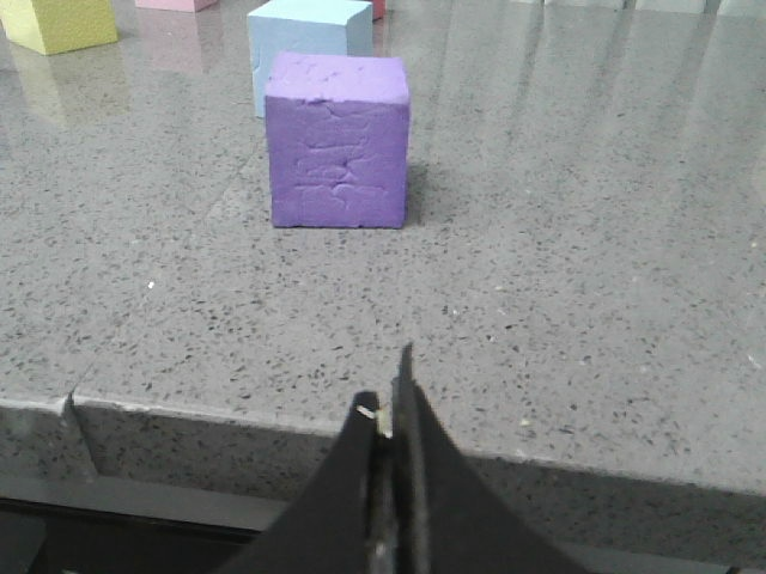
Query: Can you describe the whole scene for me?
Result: Several coloured blocks sit on a speckled grey stone surface, with one nearer the camera than the others. A dark gripper reaches in from the bottom of the view, just over the front edge of the stone.
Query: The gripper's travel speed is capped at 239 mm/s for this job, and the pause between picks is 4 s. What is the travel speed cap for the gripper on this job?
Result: The travel speed is capped at 239 mm/s.
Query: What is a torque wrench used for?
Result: Tightening bolts to a set torque
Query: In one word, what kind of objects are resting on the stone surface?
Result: Blocks
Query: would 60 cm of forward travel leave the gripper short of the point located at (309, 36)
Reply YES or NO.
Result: NO
